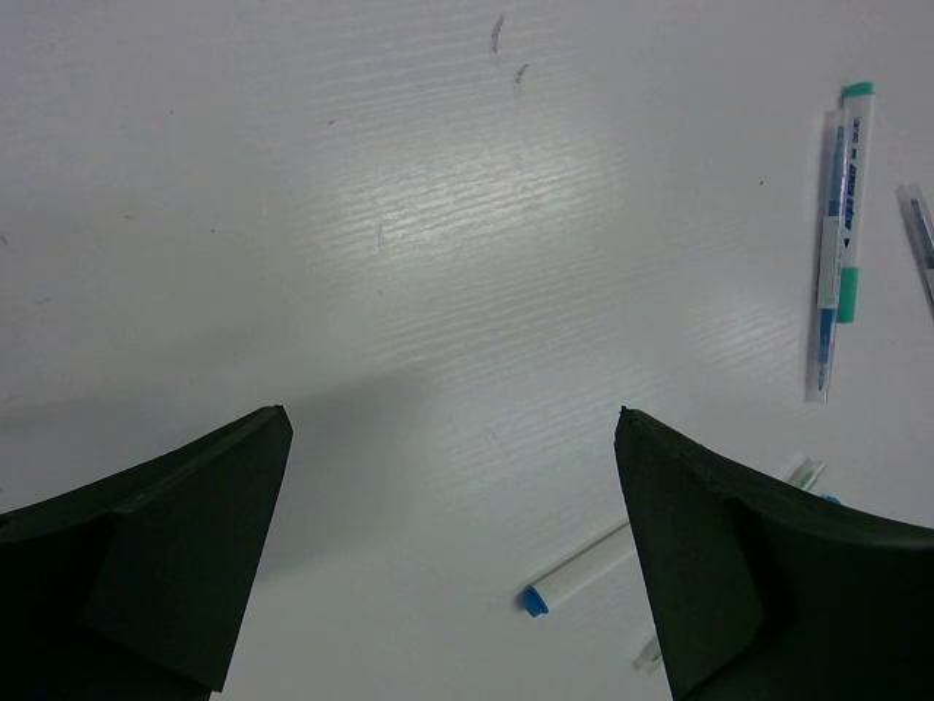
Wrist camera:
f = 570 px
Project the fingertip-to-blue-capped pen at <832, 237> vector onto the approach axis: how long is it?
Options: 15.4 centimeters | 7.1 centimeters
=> 15.4 centimeters
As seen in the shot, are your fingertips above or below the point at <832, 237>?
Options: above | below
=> below
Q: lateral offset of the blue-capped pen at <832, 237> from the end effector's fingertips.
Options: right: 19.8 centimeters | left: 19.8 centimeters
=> right: 19.8 centimeters
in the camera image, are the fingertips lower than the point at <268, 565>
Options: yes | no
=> no
